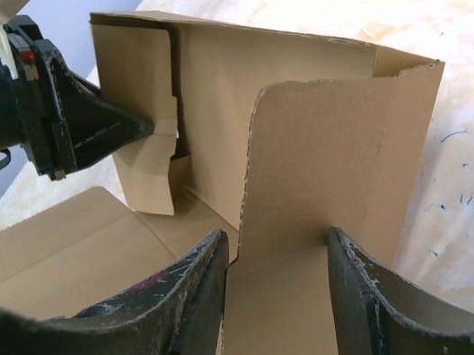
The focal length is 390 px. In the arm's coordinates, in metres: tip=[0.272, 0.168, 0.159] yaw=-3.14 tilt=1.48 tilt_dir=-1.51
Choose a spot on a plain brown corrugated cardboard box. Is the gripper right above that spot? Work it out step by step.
Plain brown corrugated cardboard box: pixel (300, 108)
Spot straight below the gripper: (391, 322)
Error right in the image: about 0.031 m (as if seen from straight overhead; perspective puts the point's pixel left of the landing spot)
Error up in the image: about 0.017 m
Image right, in the arm's axes = (cos(yaw), sin(yaw)) = (cos(-3.14), sin(-3.14)) = (-1.000, -0.002)
Image up, in the arm's axes = (-sin(yaw), cos(yaw)) = (0.002, -1.000)
Move = error right * image right + error up * image up = 0.031 * (-1.000, -0.002) + 0.017 * (0.002, -1.000) = (-0.031, -0.017) m
New position = tip + move = (0.272, 0.168) + (-0.031, -0.017) = (0.241, 0.151) m
Length of the move = sqrt((-0.031)^2 + (-0.017)^2) = 0.035 m
Lined up (within 0.02 m)? 0.035 >= 0.02, so no
